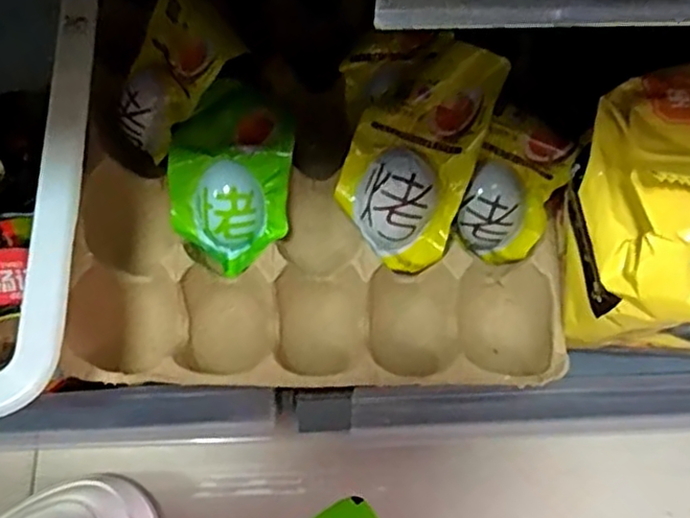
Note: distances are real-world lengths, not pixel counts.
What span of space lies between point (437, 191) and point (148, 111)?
0.610 feet

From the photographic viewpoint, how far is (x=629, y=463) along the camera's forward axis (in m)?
0.571

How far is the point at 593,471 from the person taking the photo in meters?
0.568

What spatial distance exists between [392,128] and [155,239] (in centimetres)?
17.9

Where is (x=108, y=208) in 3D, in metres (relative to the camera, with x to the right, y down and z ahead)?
(-0.149, -0.032, 0.434)

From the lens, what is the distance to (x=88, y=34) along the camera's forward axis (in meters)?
0.393

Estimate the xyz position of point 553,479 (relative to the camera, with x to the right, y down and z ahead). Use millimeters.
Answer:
(171, 181, 565)

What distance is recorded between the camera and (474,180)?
41.5 centimetres

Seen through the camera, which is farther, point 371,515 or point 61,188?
point 61,188

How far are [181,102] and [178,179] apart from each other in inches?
1.92

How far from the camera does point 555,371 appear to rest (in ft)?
1.232

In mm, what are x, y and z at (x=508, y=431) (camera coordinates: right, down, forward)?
(108, 115, 457)

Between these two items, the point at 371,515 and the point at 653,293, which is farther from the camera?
the point at 653,293

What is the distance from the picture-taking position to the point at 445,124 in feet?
1.341

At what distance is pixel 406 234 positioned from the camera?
41.5cm

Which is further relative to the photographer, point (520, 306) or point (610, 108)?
point (520, 306)

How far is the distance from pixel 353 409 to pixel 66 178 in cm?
21.6

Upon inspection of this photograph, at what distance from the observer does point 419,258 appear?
0.428 metres

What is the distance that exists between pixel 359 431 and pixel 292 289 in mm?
102

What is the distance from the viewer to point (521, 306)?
17.35 inches

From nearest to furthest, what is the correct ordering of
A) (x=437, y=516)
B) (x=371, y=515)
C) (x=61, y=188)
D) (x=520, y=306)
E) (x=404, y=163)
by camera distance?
(x=371, y=515), (x=61, y=188), (x=404, y=163), (x=520, y=306), (x=437, y=516)

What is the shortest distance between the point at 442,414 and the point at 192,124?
0.793 feet

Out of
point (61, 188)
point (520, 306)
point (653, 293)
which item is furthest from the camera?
point (520, 306)
